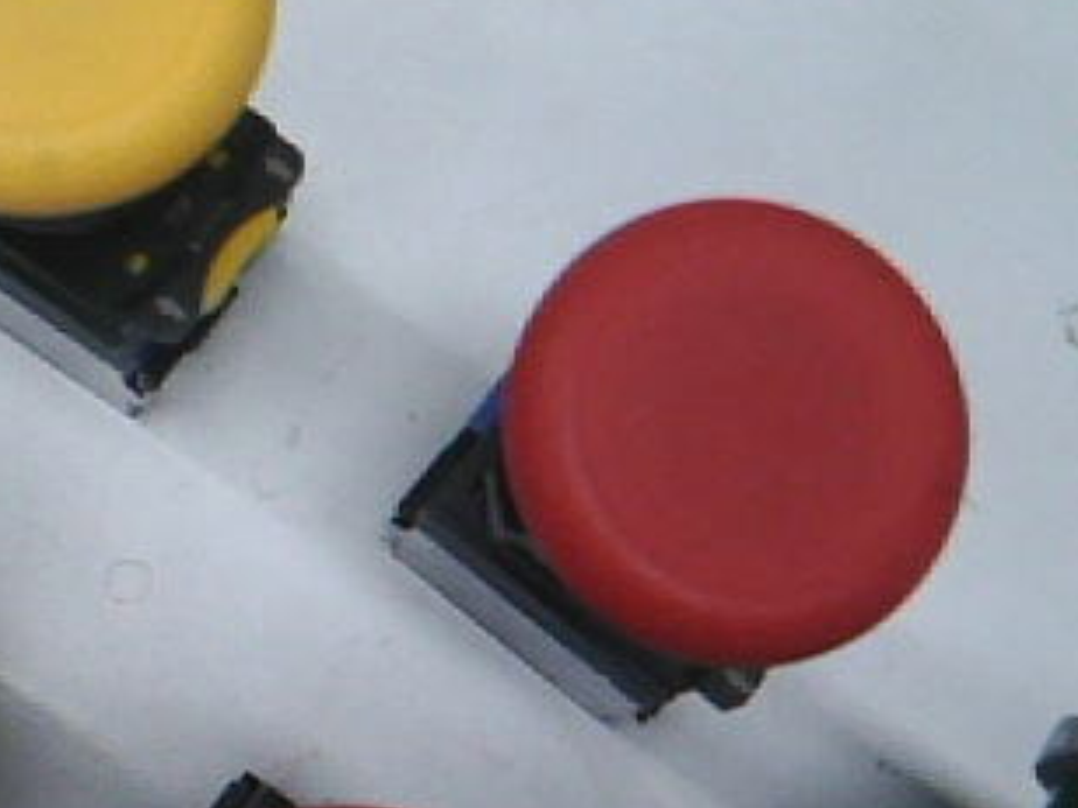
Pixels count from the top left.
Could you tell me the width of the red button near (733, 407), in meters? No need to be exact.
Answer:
0.04 meters
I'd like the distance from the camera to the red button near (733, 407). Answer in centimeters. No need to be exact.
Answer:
14 centimeters
